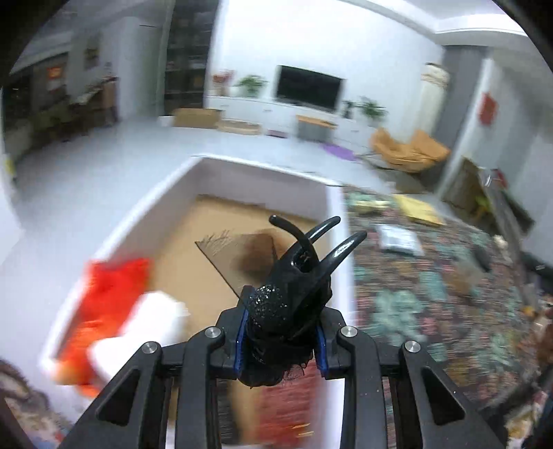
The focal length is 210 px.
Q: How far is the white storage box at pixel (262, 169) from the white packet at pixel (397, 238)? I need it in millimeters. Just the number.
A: 352
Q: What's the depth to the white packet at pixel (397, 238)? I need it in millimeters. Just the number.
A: 461
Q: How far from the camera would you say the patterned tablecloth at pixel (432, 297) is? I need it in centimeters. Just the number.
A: 37.5
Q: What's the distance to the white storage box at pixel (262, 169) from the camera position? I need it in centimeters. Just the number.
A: 41.5
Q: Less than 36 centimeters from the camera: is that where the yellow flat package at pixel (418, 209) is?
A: no
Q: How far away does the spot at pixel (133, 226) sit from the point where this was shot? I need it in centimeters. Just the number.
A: 24.9
